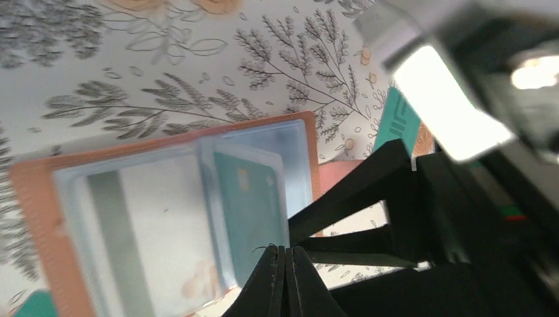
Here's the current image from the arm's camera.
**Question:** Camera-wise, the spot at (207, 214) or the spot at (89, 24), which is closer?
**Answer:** spot at (89, 24)

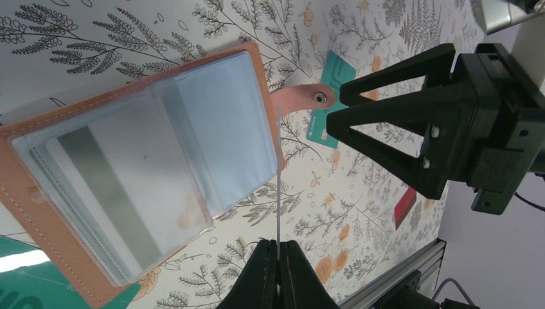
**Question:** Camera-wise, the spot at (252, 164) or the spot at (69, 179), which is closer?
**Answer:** spot at (69, 179)

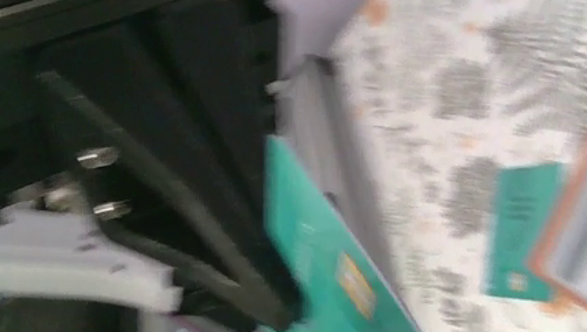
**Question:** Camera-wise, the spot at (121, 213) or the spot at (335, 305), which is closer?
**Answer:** spot at (335, 305)

